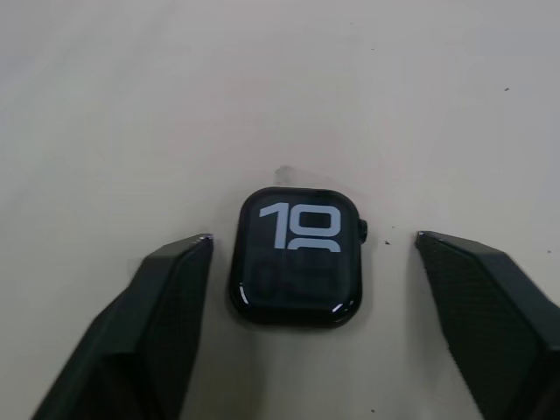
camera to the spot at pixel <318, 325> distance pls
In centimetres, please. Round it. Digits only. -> 9
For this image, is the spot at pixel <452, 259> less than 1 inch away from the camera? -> No
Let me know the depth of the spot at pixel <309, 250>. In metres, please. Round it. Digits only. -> 0.10
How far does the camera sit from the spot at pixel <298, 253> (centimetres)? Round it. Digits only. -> 10
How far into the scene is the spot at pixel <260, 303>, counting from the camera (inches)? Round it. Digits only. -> 4
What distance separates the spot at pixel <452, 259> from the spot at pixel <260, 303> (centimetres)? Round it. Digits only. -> 5
